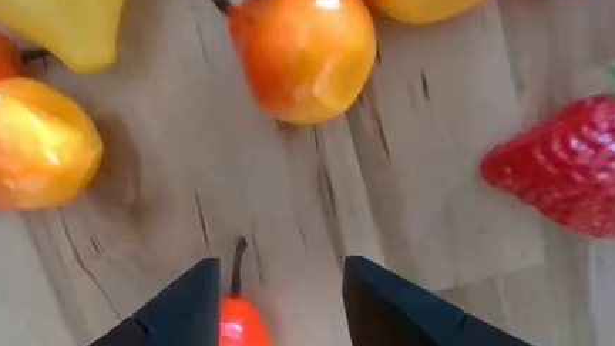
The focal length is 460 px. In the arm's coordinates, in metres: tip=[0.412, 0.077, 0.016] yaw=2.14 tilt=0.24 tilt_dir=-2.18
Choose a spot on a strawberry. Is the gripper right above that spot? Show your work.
Strawberry: at (575, 165)
Going straight down, the gripper lands at: (291, 250)
Error right in the image ≈ 0.062 m
Error up in the image ≈ 0.026 m
Image right, in the arm's axes = (cos(yaw), sin(yaw)) = (cos(2.14), sin(2.14)) = (-0.539, 0.842)
Image up, in the arm's axes = (-sin(yaw), cos(yaw)) = (-0.842, -0.539)
Move = error right * image right + error up * image up = 0.062 * (-0.539, 0.842) + 0.026 * (-0.842, -0.539) = (-0.055, 0.038) m
Goal = tip + move = (0.412, 0.077) + (-0.055, 0.038) = (0.357, 0.115) m
Distance to move = sqrt((-0.055)^2 + 0.038^2) = 0.067 m
Lined up (within 0.02 m)? 0.067 >= 0.02, so no
